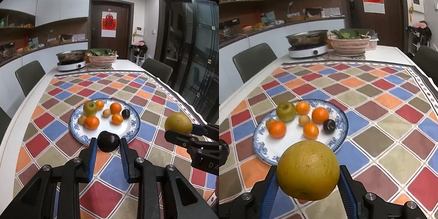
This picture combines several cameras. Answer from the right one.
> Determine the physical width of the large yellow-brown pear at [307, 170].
4.8 cm
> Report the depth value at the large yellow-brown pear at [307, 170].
9.6 cm
